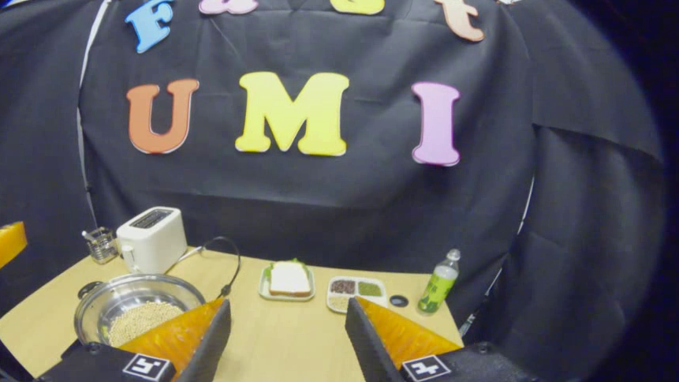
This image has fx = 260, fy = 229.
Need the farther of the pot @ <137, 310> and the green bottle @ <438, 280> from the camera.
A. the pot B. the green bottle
B. the green bottle
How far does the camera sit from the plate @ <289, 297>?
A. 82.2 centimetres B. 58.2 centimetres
B. 58.2 centimetres
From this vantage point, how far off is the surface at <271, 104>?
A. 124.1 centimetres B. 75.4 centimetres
B. 75.4 centimetres
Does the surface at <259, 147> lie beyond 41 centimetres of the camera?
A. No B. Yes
B. Yes
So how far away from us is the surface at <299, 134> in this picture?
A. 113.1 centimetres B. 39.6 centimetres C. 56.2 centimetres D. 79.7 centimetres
D. 79.7 centimetres
